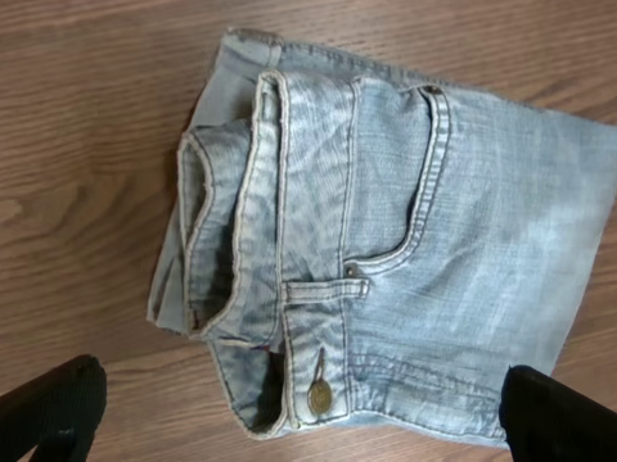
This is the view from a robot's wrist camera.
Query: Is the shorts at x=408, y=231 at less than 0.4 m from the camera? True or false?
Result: True.
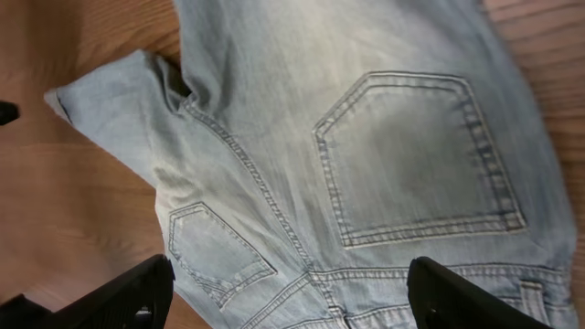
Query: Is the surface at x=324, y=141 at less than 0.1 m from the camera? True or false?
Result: False.
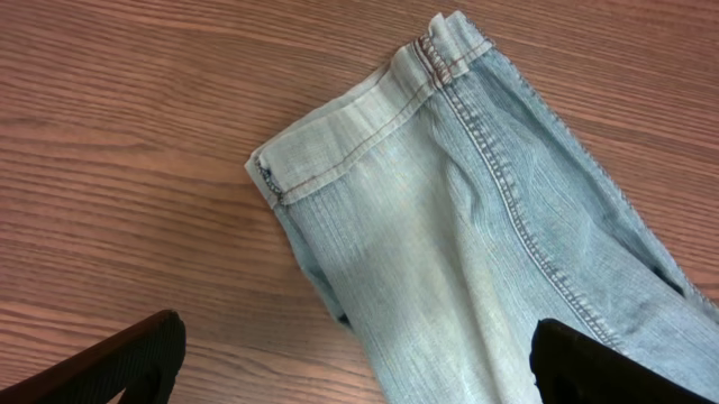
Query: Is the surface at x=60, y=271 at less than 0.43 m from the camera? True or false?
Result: True.
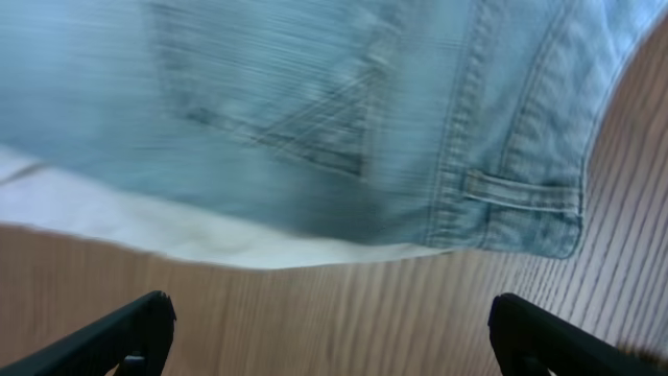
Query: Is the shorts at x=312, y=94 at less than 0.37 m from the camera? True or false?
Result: True.
